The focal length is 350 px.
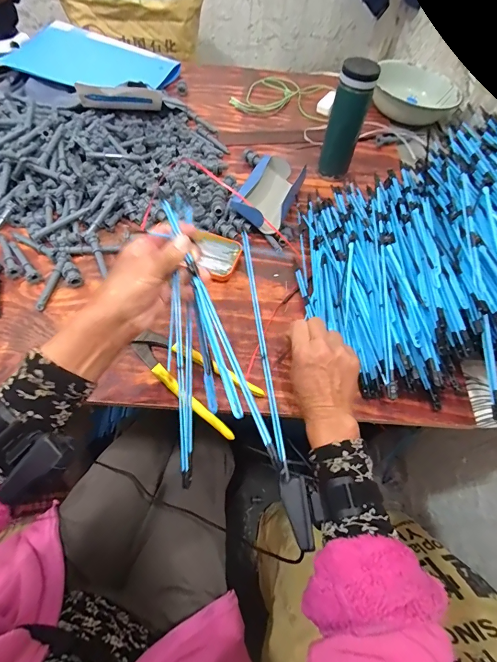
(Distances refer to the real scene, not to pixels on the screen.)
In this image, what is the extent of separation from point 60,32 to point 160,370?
951mm

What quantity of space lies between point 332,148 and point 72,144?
18.73 inches

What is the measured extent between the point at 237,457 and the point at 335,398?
0.821 m

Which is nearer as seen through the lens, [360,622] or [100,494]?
[360,622]

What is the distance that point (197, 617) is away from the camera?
462 millimetres

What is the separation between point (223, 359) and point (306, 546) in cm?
20.4

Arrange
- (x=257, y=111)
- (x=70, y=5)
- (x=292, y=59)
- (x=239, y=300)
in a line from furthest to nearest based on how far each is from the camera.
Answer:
(x=292, y=59) → (x=70, y=5) → (x=257, y=111) → (x=239, y=300)

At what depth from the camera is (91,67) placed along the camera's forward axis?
874 mm

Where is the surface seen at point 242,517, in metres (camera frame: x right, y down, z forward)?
(-0.020, 0.574, 1.078)

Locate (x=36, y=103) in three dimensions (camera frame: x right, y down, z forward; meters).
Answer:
(-0.412, -0.442, 0.681)

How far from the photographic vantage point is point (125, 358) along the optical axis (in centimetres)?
46.5

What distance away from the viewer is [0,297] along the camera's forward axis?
0.510 meters

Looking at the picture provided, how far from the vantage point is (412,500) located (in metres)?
1.018

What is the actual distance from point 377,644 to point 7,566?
458mm

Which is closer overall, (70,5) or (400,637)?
(400,637)

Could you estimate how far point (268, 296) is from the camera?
0.535m

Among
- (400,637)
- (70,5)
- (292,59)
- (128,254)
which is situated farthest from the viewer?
(292,59)

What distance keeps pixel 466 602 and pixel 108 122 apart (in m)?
1.077

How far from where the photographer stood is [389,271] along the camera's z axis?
1.595ft

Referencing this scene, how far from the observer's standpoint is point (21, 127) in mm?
633

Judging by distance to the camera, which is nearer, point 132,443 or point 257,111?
point 132,443

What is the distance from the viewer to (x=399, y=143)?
80.8 centimetres

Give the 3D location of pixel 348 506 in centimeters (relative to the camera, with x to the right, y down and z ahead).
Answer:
(9.6, 16.9, 33.7)
